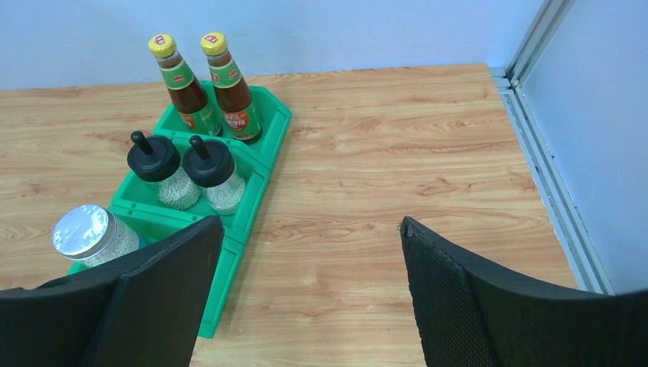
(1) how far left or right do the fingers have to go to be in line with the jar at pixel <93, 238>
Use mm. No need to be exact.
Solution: Left by 224 millimetres.
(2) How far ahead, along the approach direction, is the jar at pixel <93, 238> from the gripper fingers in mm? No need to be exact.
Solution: Approximately 86 millimetres.
